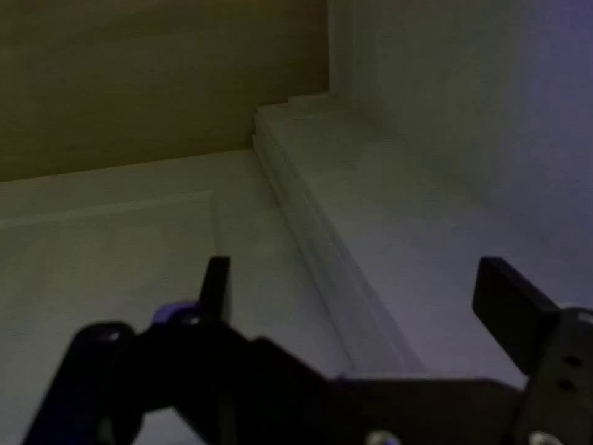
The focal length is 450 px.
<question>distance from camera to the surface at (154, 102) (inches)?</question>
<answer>43.8 inches</answer>
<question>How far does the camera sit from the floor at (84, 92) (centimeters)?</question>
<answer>106.5 centimeters</answer>
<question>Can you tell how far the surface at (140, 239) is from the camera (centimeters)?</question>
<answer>82.1 centimeters</answer>
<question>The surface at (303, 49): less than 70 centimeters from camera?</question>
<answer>nope</answer>
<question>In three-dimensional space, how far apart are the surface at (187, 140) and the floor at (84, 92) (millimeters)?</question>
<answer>271 millimeters</answer>
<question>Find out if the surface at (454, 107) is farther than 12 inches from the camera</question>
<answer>yep</answer>
